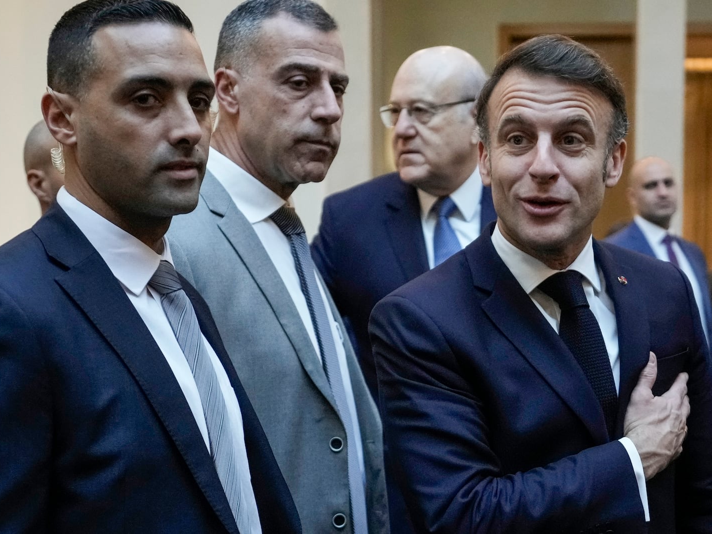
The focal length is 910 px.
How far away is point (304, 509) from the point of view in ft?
7.12

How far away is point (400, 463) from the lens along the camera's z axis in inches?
71.3

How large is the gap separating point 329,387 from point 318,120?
28.4 inches

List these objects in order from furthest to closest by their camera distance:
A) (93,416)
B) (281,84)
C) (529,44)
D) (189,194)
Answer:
(281,84)
(529,44)
(189,194)
(93,416)

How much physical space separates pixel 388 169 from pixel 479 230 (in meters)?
4.30

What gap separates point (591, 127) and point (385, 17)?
6543mm

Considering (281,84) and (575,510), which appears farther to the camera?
(281,84)

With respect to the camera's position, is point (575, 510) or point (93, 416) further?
point (575, 510)

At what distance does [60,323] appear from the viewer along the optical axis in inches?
54.7

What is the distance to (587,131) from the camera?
74.1 inches

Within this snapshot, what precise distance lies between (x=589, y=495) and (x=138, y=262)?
0.93 metres

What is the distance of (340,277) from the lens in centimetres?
312

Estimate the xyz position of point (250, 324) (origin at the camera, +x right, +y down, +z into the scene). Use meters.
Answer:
(-0.25, 0.14, 2.18)

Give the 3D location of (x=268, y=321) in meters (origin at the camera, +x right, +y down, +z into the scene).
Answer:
(-0.21, 0.13, 2.20)

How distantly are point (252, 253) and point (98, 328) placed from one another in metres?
0.85

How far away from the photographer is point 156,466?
142 centimetres

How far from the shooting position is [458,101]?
322 centimetres

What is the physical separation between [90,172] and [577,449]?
1.06m

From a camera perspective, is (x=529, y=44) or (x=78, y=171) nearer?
(x=78, y=171)

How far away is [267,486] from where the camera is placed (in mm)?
1760

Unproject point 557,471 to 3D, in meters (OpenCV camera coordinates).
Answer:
(0.38, 0.38, 1.70)

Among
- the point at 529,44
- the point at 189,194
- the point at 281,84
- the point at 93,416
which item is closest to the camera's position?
the point at 93,416

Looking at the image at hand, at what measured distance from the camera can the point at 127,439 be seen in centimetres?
139
